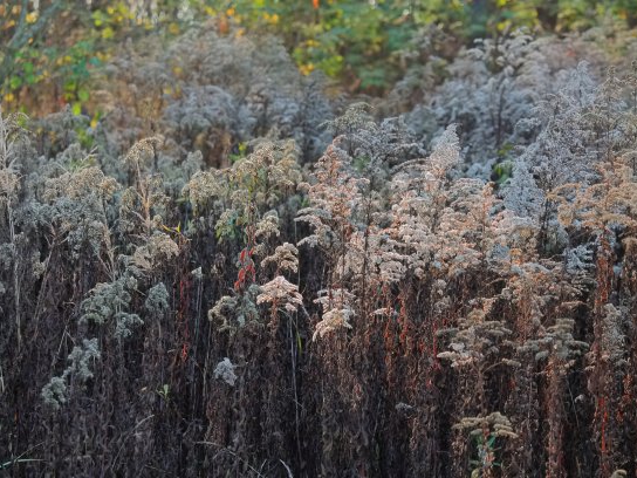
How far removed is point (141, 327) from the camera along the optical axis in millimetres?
4404

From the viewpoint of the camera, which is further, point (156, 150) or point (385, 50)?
point (385, 50)

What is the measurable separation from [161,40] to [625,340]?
280 inches

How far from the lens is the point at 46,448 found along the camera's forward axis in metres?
3.47

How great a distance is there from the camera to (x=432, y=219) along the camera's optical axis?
4.22 m

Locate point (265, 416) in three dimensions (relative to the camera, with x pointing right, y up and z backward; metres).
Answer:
(-0.21, -0.69, -3.84)

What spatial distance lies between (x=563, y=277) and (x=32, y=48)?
572 centimetres

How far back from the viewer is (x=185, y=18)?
1108 cm

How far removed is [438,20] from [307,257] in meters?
8.51

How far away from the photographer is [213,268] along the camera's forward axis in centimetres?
438

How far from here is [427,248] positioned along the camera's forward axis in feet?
13.1

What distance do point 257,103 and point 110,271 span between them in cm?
404

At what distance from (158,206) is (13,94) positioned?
524 centimetres

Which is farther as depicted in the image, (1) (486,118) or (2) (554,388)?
(1) (486,118)

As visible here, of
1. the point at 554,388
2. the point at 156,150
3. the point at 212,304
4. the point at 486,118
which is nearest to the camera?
the point at 554,388

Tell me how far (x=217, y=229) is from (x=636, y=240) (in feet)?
7.26

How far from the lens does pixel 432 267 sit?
13.6 feet

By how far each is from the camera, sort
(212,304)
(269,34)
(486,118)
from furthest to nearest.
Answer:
(269,34) → (486,118) → (212,304)

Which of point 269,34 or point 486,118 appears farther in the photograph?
point 269,34

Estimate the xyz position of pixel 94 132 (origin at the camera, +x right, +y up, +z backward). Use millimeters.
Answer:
(-1702, 804, -7484)

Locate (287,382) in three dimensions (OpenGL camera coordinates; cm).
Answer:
(-14, -63, -431)

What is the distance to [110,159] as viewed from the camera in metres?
6.58

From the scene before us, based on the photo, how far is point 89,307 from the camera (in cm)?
378
